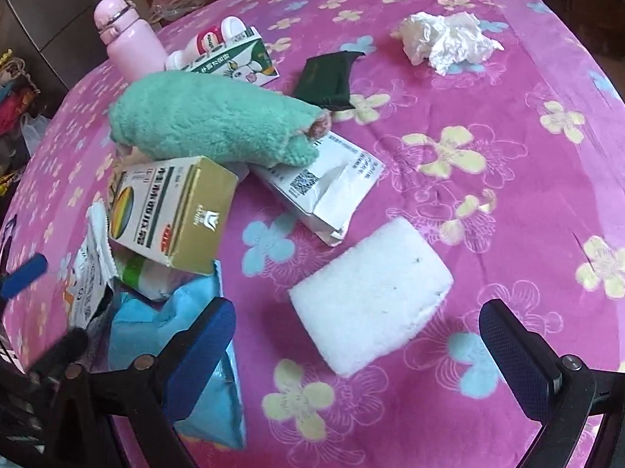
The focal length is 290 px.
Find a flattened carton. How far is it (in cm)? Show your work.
Position in the image: (322, 182)
Edge pixels: (293, 206), (349, 141)
Size in the image = sqrt((349 - 293)^2 + (206 - 141)^2) = 86 px
Actual size ≈ 4.5 cm
Depth = focal length * actual size / size in the image = 290 * 4.5 / 86 = 15.2 cm
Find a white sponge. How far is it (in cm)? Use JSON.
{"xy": [369, 292], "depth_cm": 10.2}
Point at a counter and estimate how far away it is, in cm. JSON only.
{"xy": [565, 173], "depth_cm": 14.0}
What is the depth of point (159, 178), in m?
0.12
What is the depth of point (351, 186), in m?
0.14
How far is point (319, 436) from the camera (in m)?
0.10
